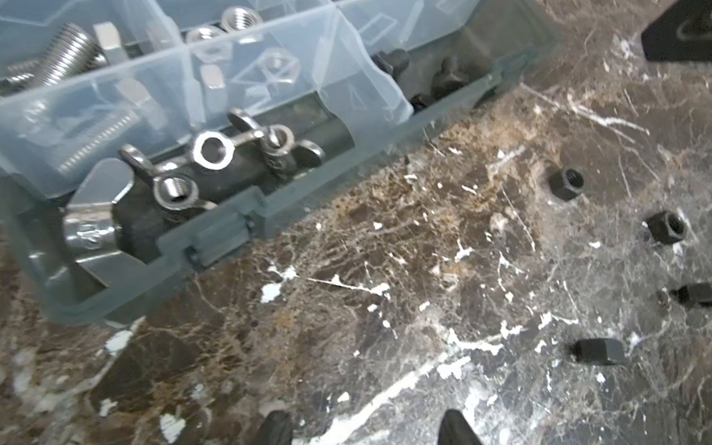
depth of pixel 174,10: 196 millimetres.
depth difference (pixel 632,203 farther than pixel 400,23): 48 millimetres.
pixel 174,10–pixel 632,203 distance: 329 millimetres.
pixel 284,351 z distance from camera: 166 millimetres.
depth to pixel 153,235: 167 millimetres.
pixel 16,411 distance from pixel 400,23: 251 millimetres.
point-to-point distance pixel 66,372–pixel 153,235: 59 millimetres.
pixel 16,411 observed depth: 135 millimetres.
